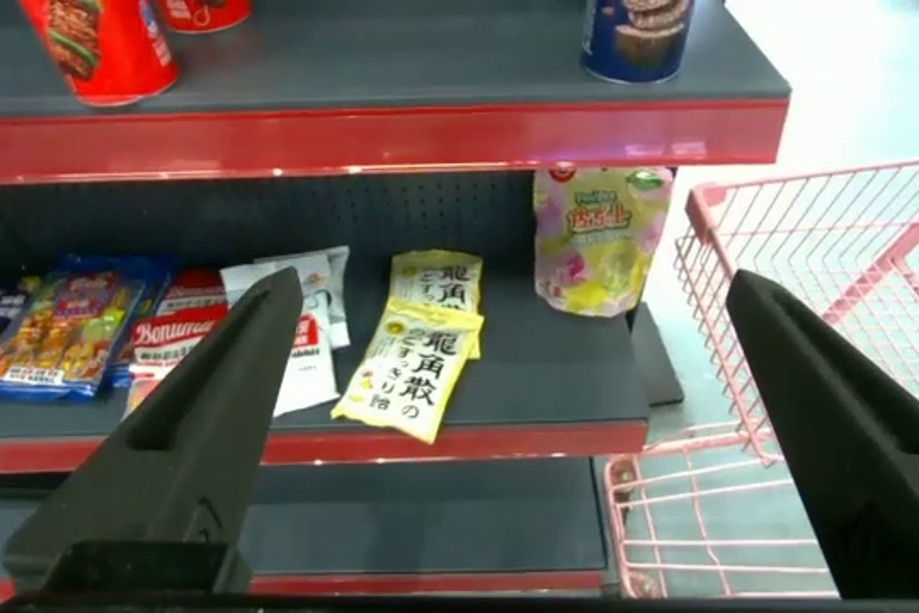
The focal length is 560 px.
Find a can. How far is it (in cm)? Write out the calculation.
Pixel: (635, 28)
Opposite edges: (584, 41), (684, 41)
Span in the image = 684 - 584 = 100 px
Physical span: about 6.1 cm
Distance = focal length * physical span / span in the image = 560 * 6.1 / 100 = 34.2 cm
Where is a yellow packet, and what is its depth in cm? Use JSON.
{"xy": [405, 377], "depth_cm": 68.6}
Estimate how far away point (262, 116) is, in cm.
35.3
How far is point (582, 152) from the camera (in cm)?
36.4
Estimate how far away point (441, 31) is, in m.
0.429
